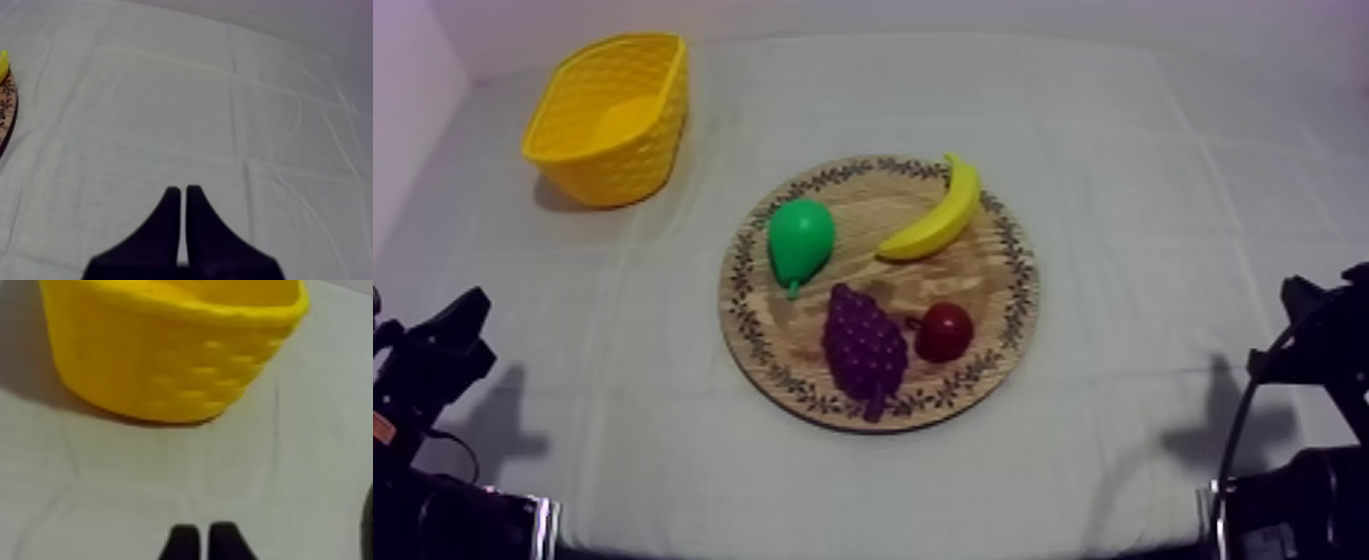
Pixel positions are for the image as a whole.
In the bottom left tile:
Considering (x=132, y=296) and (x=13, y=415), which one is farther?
(x=13, y=415)

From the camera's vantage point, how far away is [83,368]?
38.8 cm

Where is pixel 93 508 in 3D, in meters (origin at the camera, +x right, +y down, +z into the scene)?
(-0.059, 0.056, 0.349)

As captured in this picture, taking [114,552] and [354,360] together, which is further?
[354,360]

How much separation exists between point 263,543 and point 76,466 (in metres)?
0.135

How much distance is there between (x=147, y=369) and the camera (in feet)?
1.220

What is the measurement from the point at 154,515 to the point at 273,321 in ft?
0.482

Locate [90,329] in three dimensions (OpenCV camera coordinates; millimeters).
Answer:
(-62, -58, 356)

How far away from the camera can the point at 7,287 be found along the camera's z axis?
1.714ft

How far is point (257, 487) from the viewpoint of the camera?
40.2 cm

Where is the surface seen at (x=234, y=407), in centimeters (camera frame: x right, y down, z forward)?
(4.0, -1.1, 47.1)

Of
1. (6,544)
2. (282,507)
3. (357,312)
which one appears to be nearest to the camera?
(6,544)

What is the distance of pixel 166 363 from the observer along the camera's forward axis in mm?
367

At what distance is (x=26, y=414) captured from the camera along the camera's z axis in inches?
15.68

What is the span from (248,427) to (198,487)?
3.58 inches

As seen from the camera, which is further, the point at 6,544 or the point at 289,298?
the point at 289,298

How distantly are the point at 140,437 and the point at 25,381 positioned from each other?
0.334 feet

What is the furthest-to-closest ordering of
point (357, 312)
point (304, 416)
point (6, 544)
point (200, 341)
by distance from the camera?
point (357, 312) → point (304, 416) → point (200, 341) → point (6, 544)

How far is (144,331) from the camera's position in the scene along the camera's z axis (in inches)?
13.61

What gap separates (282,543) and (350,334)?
0.358 meters

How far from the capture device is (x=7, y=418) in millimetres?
389

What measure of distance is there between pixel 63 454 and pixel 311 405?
0.237 meters

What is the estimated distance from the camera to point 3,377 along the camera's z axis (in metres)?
0.421
